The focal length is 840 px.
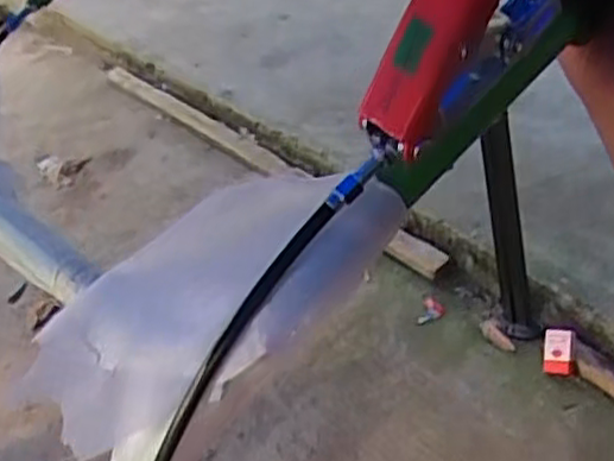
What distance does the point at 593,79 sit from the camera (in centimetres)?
38.7

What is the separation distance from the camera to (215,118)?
9.198ft

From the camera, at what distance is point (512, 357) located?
176.6 cm

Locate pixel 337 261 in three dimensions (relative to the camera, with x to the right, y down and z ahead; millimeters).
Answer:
(13, 13, 348)

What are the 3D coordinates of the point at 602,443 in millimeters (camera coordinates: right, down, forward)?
(566, 408, 1589)

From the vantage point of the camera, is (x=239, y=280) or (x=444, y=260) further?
(x=444, y=260)

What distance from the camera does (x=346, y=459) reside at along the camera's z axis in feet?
5.53

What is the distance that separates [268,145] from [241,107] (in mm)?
148

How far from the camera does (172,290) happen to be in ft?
1.22

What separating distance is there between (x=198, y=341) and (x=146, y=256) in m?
0.06

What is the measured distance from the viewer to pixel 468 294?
1.95 m

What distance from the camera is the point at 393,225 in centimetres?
35.1

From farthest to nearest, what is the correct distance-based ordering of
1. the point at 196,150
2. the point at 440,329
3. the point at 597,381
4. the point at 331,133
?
the point at 196,150 > the point at 331,133 > the point at 440,329 > the point at 597,381

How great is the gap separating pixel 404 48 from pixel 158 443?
20.1 cm

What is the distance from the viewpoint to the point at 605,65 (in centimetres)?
37.7

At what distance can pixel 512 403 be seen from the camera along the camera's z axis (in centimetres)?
167.7

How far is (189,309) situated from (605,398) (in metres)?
1.46

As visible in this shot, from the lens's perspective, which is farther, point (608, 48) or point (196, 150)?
point (196, 150)

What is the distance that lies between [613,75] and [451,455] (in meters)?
1.35

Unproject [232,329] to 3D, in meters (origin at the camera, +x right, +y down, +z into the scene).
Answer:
(-0.031, 0.041, 0.348)

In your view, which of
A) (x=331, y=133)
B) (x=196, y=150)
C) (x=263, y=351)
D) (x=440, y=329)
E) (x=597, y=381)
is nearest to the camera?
(x=263, y=351)
